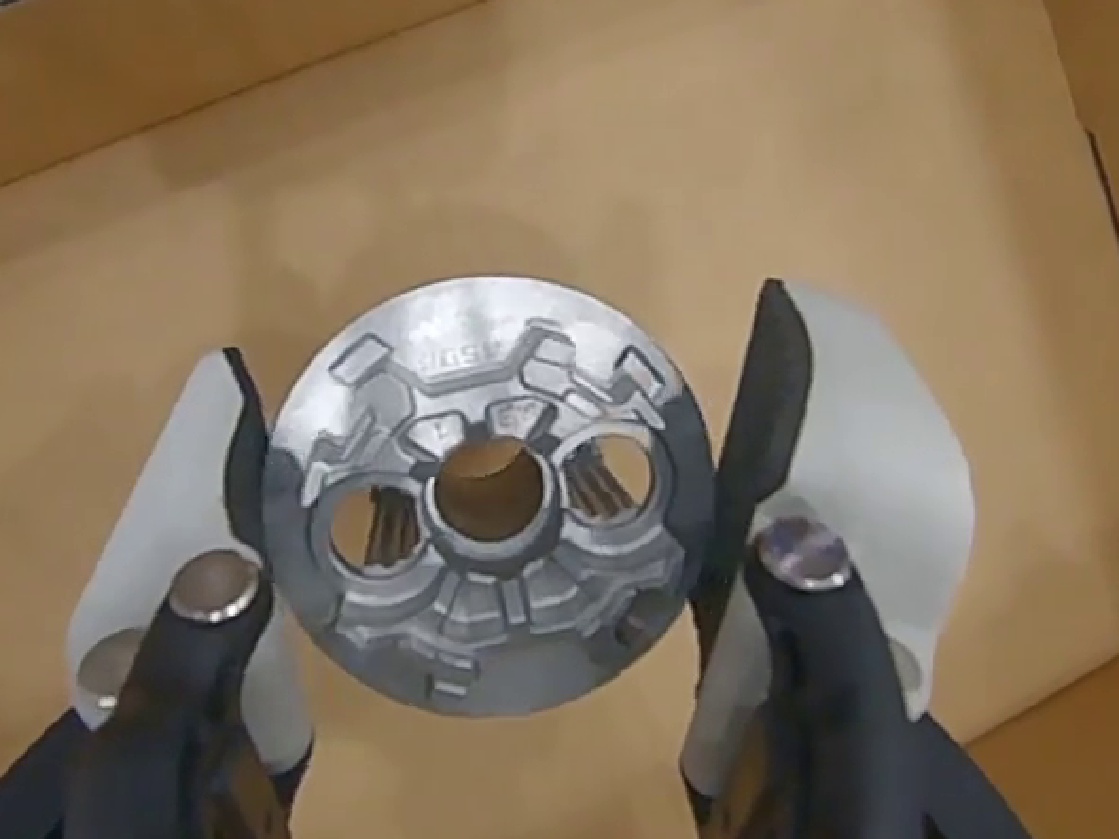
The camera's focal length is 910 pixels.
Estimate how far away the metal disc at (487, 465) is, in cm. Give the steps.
Physical span ~ 5.3 cm
Edge pixels: (487, 277), (487, 713)
Apparent span = 713 - 277 = 436 px
Depth = focal length * physical span / apparent span = 910 * 5.3 / 436 = 11.1 cm
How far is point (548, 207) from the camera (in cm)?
18.3
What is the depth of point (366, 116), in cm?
17.6
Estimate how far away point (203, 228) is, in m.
0.17
